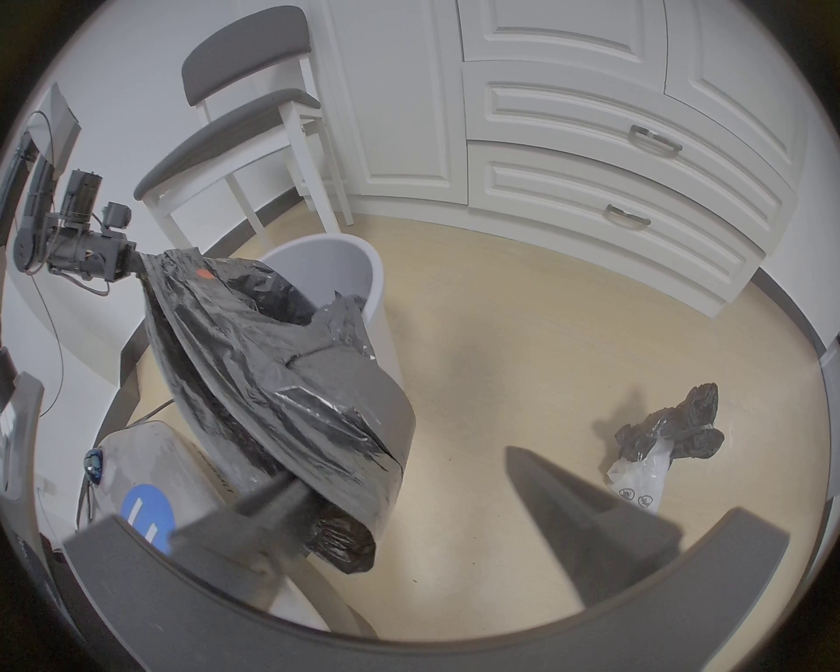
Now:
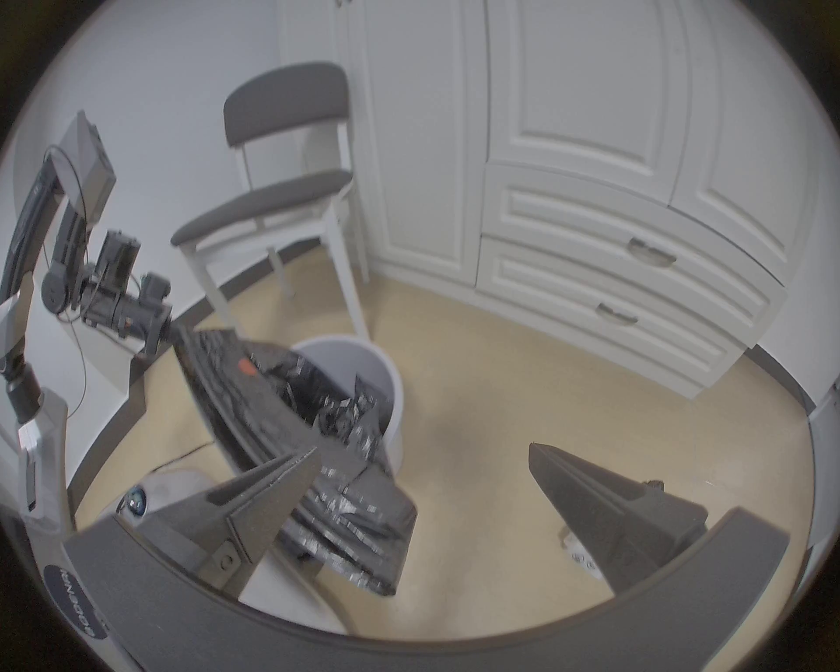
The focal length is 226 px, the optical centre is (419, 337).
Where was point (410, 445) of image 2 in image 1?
[410, 375]
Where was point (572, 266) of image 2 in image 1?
[572, 164]
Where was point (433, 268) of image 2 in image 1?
[420, 193]
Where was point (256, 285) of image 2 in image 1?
[237, 251]
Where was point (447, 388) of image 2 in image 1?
[447, 310]
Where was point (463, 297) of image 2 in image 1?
[456, 221]
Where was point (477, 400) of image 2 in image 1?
[484, 318]
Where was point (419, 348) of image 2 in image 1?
[412, 274]
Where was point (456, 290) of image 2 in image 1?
[448, 214]
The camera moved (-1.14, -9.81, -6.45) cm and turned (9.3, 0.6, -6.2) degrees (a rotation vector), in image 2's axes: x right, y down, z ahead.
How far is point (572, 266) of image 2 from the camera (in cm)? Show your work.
Match in image 1: (572, 164)
Lens distortion: too large to triangulate
Depth ≈ 46.7 cm
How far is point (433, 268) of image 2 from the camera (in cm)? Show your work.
Match in image 1: (420, 193)
Lens distortion: too large to triangulate
Depth ≈ 74.2 cm
